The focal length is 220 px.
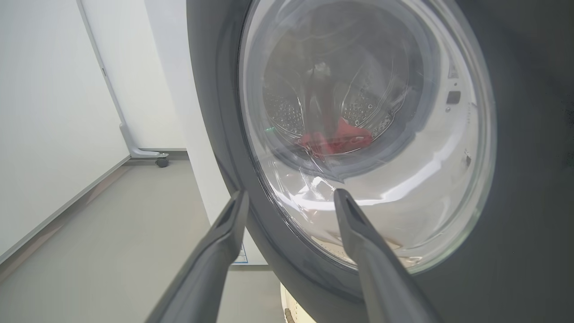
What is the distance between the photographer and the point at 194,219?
714 millimetres

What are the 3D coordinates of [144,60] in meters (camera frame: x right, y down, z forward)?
(-0.542, -0.362, 0.829)

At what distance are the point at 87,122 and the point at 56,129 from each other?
0.380 feet

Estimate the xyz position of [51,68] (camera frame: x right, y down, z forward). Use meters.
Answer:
(-0.762, -0.281, 0.673)

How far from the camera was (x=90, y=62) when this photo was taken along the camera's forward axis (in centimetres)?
80.1

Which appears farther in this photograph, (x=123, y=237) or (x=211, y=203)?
(x=123, y=237)

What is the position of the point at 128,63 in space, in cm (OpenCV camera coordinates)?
(-61.6, -35.4, 83.8)

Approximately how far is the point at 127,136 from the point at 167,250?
2.132 feet

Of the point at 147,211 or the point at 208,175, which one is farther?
the point at 147,211

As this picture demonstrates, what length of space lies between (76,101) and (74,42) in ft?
0.668

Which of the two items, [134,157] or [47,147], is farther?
[134,157]

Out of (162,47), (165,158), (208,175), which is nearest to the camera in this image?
(162,47)

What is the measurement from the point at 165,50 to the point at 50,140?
2.443 ft

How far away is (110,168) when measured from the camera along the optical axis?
934mm

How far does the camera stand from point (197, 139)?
366 millimetres

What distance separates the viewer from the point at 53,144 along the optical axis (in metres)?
0.703

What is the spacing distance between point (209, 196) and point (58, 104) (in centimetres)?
72.3

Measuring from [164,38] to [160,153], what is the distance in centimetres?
86.0

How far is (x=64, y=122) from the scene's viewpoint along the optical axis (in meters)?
0.736

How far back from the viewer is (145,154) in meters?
1.015

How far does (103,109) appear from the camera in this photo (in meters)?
0.878

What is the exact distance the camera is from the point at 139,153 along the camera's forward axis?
1015 millimetres

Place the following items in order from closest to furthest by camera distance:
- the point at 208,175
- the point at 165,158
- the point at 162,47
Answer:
the point at 162,47 → the point at 208,175 → the point at 165,158
